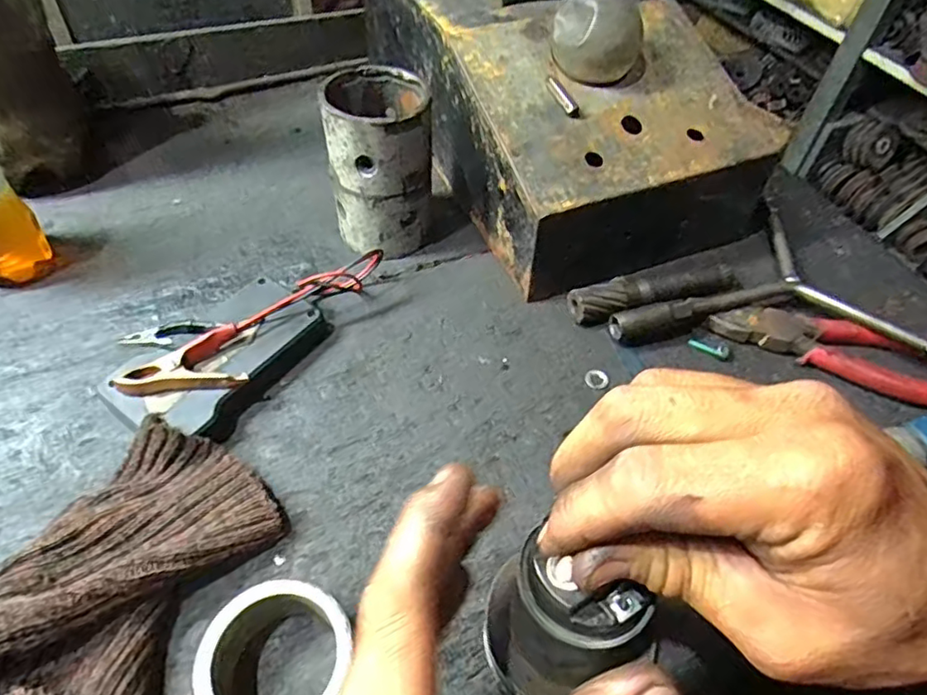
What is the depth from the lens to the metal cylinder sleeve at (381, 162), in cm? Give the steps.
Edge pixels: (369, 64), (399, 258)
Actual span across the line of sight ≈ 13.1 cm
Apparent span = sqrt((399 - 369)^2 + (258 - 64)^2) = 196 px
Focal length ≈ 600 px
Distance from the camera = focal length * actual span / apparent span = 600 * 13.1 / 196 = 40.1 cm
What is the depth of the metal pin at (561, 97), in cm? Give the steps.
Edge pixels: (548, 76), (577, 117)
Actual span across the line of sight ≈ 3.2 cm
Apparent span = sqrt((577 - 548)^2 + (117 - 76)^2) = 50 px
Distance from the camera = focal length * actual span / apparent span = 600 * 3.2 / 50 = 38.4 cm
